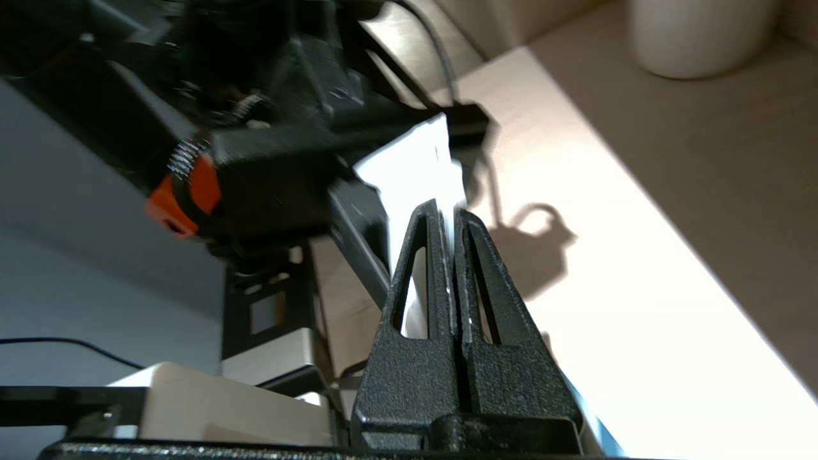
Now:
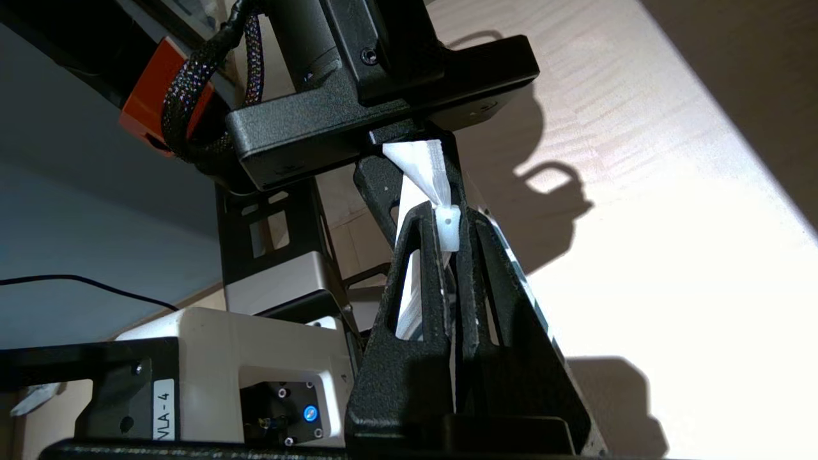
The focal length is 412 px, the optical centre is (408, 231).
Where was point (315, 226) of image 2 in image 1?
[308, 303]
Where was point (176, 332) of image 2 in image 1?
[149, 383]
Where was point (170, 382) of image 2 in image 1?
[132, 428]
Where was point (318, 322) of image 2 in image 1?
[302, 397]
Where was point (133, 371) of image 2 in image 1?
[101, 417]
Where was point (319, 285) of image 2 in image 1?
[307, 360]
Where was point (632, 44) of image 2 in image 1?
[561, 130]
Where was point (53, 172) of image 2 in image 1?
[89, 262]
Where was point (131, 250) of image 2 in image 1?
[150, 338]
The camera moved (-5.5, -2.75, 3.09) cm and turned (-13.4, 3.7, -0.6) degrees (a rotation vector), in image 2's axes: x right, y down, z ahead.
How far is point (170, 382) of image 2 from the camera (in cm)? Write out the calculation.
Same point in image 1: (132, 428)
Lens distortion: small
With the camera's turn undone = (132, 428) rotated by (13.4, -3.7, 0.6) degrees = (114, 323)
Shift in y = 323 - 382 = -59 px
Pixels from centre = 323 - 231 = 92 px
Depth = (focal length * move down - pixels from centre * move ahead) / shift = (412 * (-2.75) - 92 * 3.09) / (-59) = (-1133 - 284.28) / (-59) = -1417.28 / (-59) = 24.0 cm
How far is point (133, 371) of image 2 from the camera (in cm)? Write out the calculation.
Same point in image 1: (101, 417)
Lens distortion: small
With the camera's turn undone = (101, 417) rotated by (13.4, -3.7, 0.6) degrees = (81, 313)
Shift in y = 313 - 371 = -58 px
Pixels from centre = 313 - 231 = 82 px
Depth = (focal length * move down - pixels from centre * move ahead) / shift = (412 * (-2.75) - 82 * 3.09) / (-58) = (-1133 - 253.38) / (-58) = -1386.38 / (-58) = 23.9 cm
